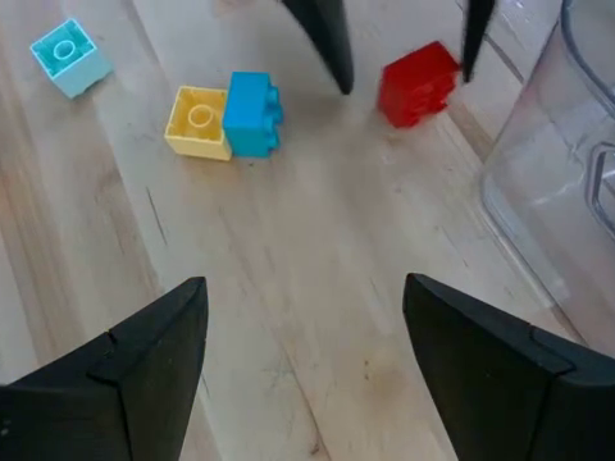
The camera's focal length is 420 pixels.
Turn this picture upside down. Is the pale teal block at [69, 56] then on the left or right of the blue block at [250, 113]?
A: left
B: right
B
If a robot that mixes up left and right were told to grab the one on the left in this view, which of the pale teal block at [69, 56] or the yellow block at [196, 122] would it grab?
A: the pale teal block
B: the yellow block
B
